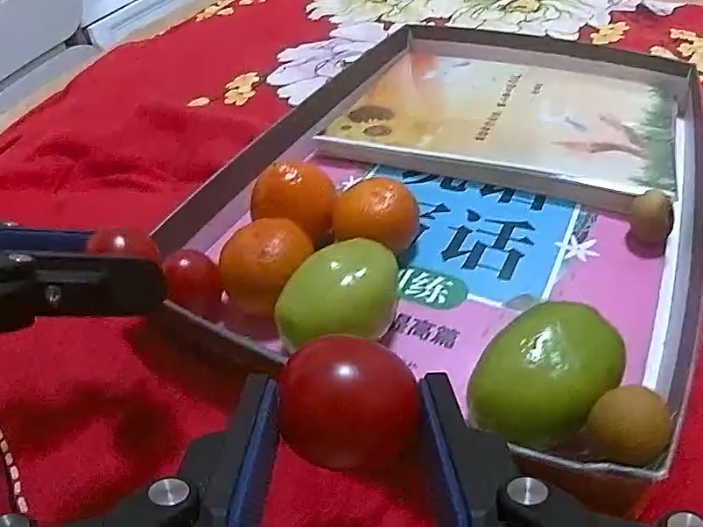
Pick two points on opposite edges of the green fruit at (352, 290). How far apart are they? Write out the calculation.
Physical size ≈ 4.3 cm
Opposite edges: (277, 301), (395, 284)
Apparent size = sqrt((395 - 277)^2 + (301 - 284)^2) = 119 px
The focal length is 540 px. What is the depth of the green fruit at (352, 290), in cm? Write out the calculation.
Distance from the camera = focal length * physical size / apparent size = 540 * 4.3 / 119 = 19.5 cm
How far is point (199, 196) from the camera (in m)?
0.26
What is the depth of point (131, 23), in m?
1.33
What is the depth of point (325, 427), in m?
0.11
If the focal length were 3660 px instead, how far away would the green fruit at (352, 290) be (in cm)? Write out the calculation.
Distance from the camera = focal length * physical size / apparent size = 3660 * 4.3 / 119 = 132.3 cm
